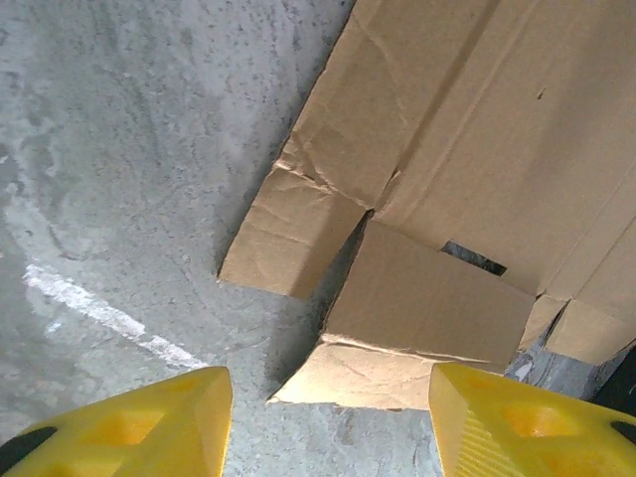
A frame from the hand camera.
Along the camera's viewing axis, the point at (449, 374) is 8 cm out.
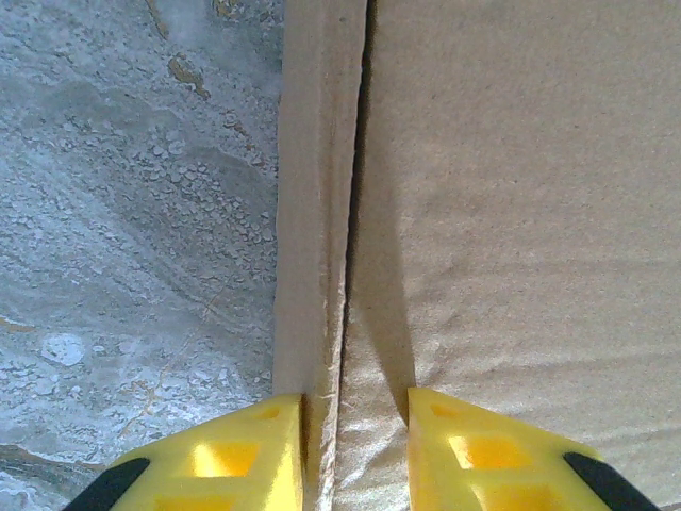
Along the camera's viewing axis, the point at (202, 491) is 6 cm out.
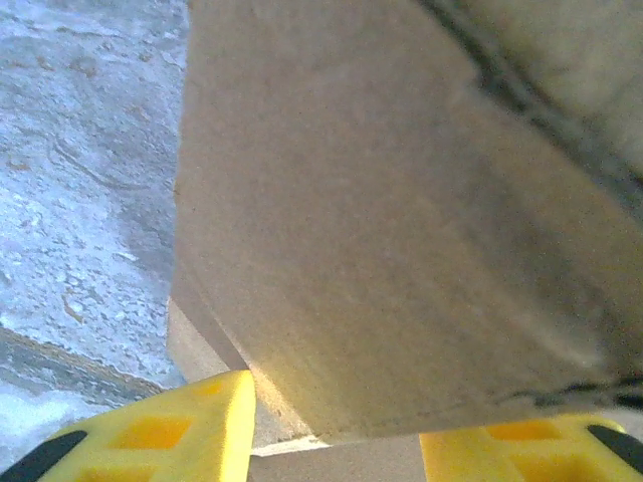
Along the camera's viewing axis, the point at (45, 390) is 14 cm out.
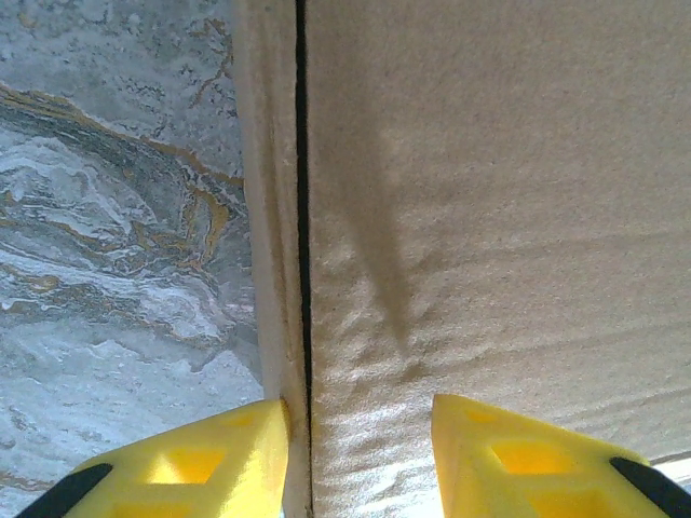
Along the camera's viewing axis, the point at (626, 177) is 14 cm out.
